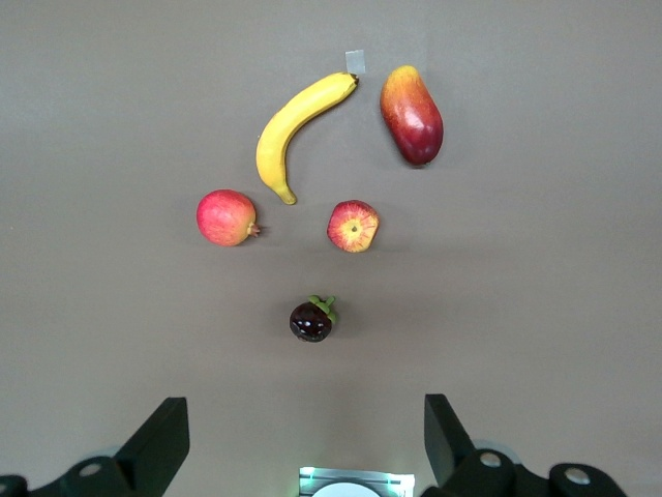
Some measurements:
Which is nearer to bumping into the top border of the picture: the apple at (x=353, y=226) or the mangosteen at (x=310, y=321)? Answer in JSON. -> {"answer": "the apple"}
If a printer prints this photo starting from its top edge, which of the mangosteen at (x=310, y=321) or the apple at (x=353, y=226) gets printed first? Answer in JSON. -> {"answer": "the apple"}
